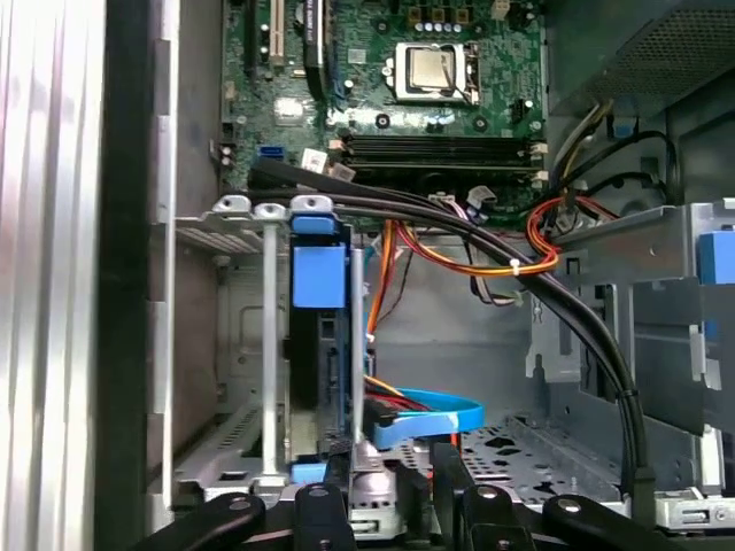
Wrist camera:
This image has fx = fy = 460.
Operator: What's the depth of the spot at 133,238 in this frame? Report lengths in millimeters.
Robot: About 174 millimeters.
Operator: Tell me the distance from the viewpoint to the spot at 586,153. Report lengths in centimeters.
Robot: About 35.4 centimeters.
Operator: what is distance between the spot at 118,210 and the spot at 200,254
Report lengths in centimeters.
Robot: About 12.3 centimeters.
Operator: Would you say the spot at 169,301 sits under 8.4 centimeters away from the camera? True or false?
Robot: False.
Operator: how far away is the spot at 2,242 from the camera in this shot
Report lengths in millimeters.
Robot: About 170 millimeters.
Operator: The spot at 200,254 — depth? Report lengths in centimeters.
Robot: About 29.6 centimeters.
